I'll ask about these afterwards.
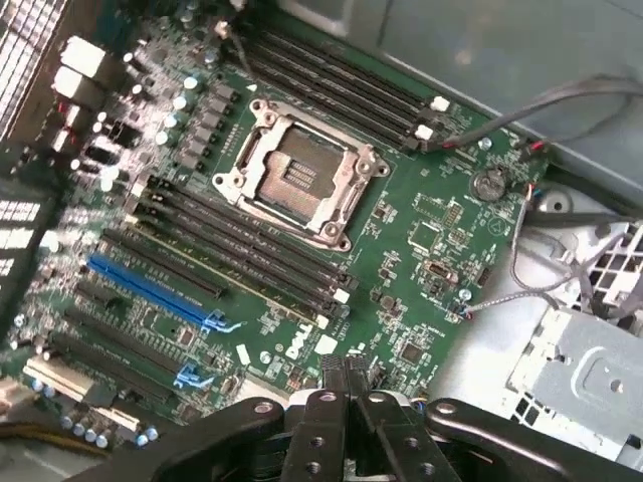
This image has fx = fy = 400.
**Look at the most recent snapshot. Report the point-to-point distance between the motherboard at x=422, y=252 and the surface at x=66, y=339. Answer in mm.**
Around 251 millimetres, point to point.

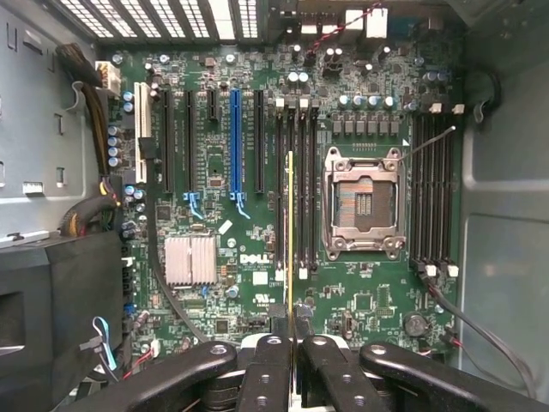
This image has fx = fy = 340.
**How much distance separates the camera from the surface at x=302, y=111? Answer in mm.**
Roughly 292 millimetres from the viewpoint.

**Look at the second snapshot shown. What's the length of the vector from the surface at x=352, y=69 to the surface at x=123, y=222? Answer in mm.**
Estimated: 248 millimetres.

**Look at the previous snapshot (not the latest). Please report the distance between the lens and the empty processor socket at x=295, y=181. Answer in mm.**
264 millimetres.

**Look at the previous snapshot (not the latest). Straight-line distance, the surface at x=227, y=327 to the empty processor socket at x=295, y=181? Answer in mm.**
107 millimetres or so.

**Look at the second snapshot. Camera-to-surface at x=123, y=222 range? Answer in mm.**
I'd say 304 millimetres.

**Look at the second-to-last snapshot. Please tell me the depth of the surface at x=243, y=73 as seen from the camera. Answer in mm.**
The depth is 265 millimetres.

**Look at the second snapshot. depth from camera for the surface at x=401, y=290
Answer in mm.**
Its depth is about 317 millimetres.

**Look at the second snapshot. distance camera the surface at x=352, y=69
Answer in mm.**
Its depth is about 304 millimetres.

